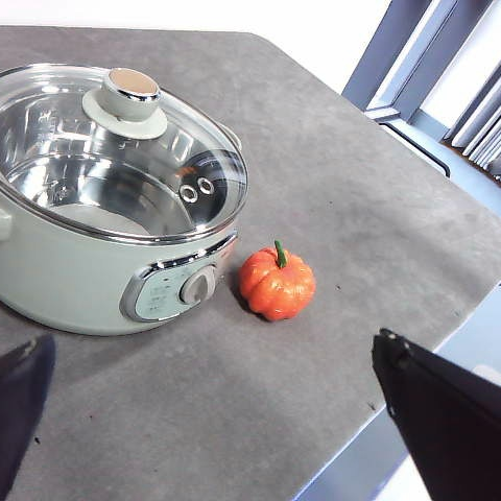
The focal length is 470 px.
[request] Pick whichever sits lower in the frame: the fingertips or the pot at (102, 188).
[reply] the fingertips
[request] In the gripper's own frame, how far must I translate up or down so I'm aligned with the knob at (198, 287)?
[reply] down by 9.5 cm
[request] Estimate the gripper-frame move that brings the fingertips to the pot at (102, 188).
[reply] left by 12.6 cm / down by 4.7 cm / forward by 40.1 cm
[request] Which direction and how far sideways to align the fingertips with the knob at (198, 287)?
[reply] left by 1.5 cm
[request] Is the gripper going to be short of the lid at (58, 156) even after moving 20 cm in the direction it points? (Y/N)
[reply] Y
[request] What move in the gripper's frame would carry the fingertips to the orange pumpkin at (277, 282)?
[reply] right by 6.3 cm / down by 13.2 cm / forward by 33.6 cm
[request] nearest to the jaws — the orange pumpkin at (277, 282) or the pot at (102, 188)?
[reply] the orange pumpkin
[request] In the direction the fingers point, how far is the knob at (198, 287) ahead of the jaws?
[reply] ~24.4 cm
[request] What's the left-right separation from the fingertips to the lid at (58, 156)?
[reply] left by 15.7 cm
